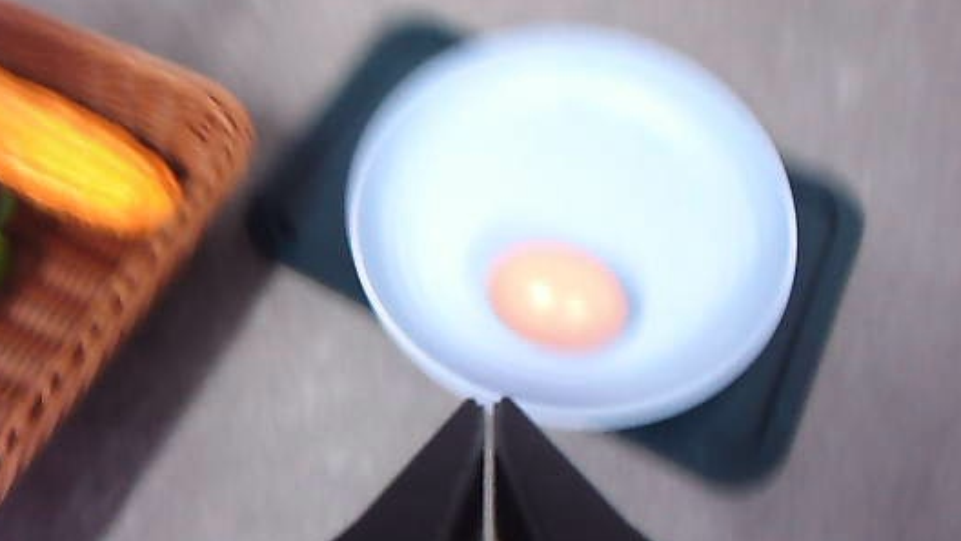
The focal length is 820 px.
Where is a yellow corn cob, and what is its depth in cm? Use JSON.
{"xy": [62, 155], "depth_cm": 36.5}
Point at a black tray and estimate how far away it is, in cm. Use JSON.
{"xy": [730, 438], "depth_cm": 34.6}
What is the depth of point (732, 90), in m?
0.449
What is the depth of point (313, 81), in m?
0.449
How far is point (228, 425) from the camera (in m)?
0.352
